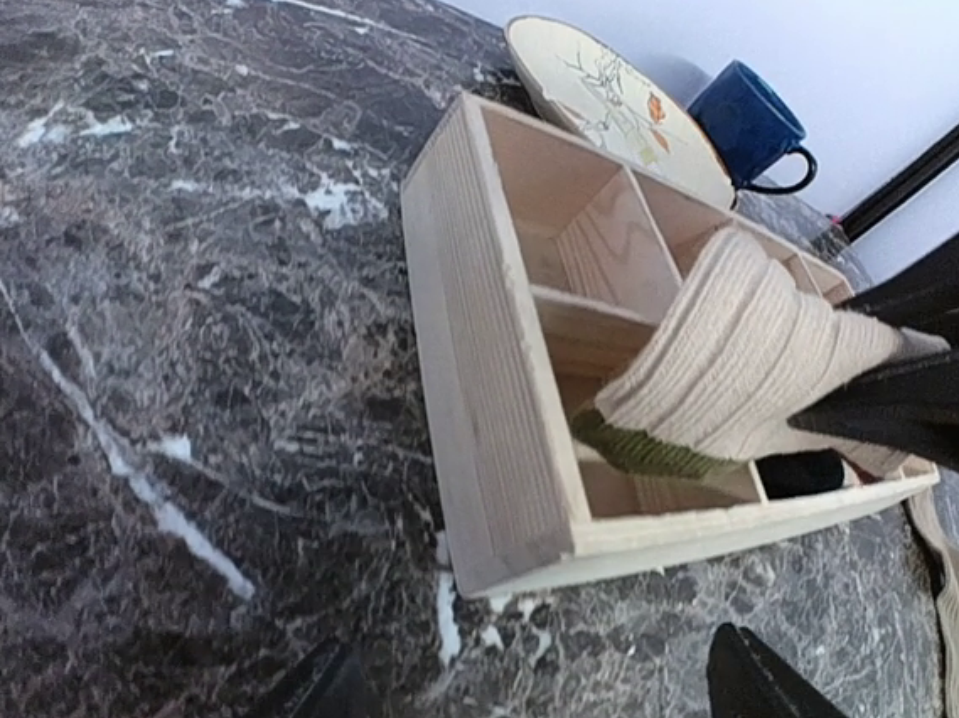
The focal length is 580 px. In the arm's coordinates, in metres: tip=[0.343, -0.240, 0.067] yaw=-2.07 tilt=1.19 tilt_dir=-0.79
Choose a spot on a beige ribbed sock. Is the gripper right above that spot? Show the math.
Beige ribbed sock: at (747, 349)
Going straight down, the gripper lands at: (410, 689)
Gap right in the image ≈ 0.029 m
Gap up in the image ≈ 0.058 m
Image right, in the arm's axes = (cos(yaw), sin(yaw)) = (cos(-2.07), sin(-2.07)) = (-0.479, -0.878)
Image up, in the arm's axes = (-sin(yaw), cos(yaw)) = (0.878, -0.479)
Move = gap right × image right + gap up × image up = 0.029 × (-0.479, -0.878) + 0.058 × (0.878, -0.479) = (0.037, -0.053) m
Goal = tip + move = (0.343, -0.240) + (0.037, -0.053) = (0.380, -0.293) m
Distance to move = √(0.037² + (-0.053)²) = 0.065 m
Lined up (within 0.02 m)? 0.065 ≥ 0.02, so no
